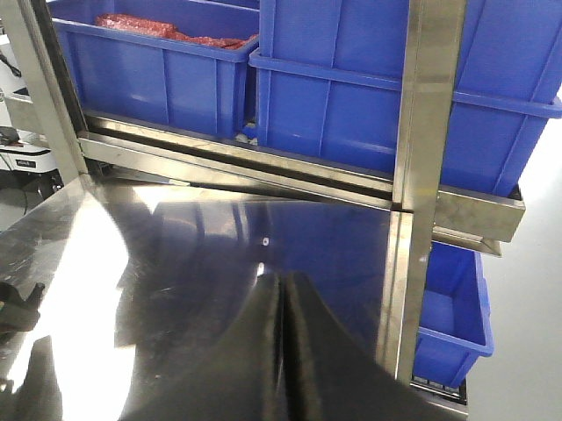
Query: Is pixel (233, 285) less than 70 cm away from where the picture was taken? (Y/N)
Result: Y.
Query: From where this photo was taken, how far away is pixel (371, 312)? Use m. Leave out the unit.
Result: 0.493
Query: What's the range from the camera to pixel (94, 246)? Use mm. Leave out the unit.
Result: 625
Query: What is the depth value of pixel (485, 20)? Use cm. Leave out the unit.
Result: 58.3
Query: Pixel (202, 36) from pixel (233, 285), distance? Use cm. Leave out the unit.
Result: 70.4
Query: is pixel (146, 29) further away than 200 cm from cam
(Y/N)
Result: N.
